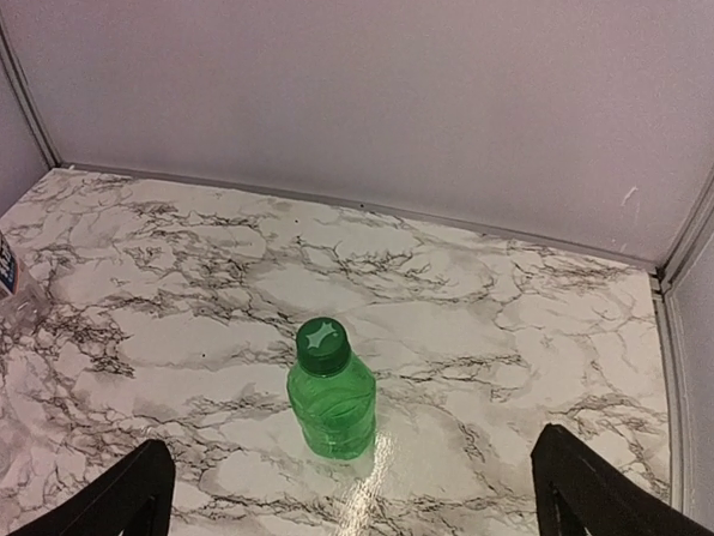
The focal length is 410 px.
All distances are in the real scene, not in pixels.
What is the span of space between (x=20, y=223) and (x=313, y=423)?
703mm

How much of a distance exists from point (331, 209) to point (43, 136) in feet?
2.304

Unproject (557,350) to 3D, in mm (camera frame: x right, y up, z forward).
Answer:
(210, -87, 394)

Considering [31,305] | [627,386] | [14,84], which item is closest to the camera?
[627,386]

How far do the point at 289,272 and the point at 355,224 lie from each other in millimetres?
113

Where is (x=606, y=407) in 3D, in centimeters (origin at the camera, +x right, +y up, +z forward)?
(24.9, -13.9, 34.5)

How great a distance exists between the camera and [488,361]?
0.392 metres

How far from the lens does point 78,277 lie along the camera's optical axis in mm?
491

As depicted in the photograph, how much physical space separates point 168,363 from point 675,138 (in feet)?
2.029

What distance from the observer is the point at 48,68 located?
566 millimetres

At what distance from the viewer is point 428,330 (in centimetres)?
42.1

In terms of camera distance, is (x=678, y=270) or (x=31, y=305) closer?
(x=31, y=305)

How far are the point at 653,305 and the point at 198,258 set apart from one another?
592 mm

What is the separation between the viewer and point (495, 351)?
1.309 feet

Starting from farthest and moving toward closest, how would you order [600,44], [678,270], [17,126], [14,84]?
1. [17,126]
2. [14,84]
3. [678,270]
4. [600,44]

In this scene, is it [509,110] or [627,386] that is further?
[509,110]

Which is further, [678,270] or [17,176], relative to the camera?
[17,176]

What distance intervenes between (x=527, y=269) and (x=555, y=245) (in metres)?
0.067

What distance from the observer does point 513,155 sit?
1.502ft

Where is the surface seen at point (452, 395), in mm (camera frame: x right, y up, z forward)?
(90, -119, 370)

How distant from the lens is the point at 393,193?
55.5cm

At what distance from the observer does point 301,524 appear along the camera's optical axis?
0.959 ft

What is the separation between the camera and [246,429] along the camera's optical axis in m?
0.351
